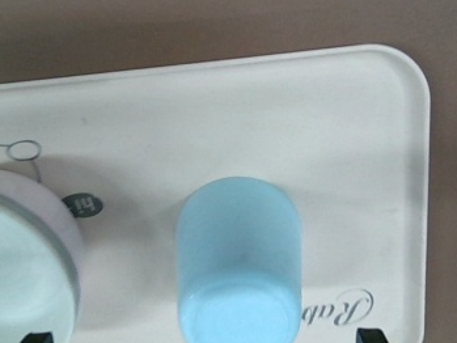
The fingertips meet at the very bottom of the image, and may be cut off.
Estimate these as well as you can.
The side-to-side move that centers the gripper on the blue cup at (240,250) is one centimetre to the right.
The separation between the fingertips and the tray at (328,123) measures fifteen centimetres.
In the eye-in-hand camera, the up/down gap between the gripper's aim and the blue cup at (240,250) is one centimetre up.
